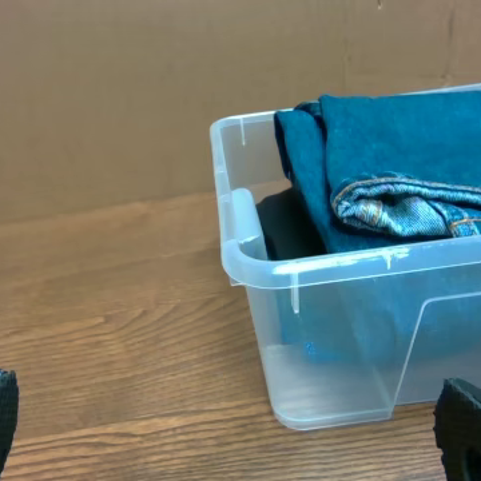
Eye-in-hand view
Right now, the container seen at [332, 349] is 15.0cm from the gripper tips.
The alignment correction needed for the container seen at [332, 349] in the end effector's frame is 5.7cm to the right and 8.2cm down.
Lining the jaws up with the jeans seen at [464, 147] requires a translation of 16.1cm to the right and 0.1cm up.
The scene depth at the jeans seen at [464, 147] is 29.1cm.
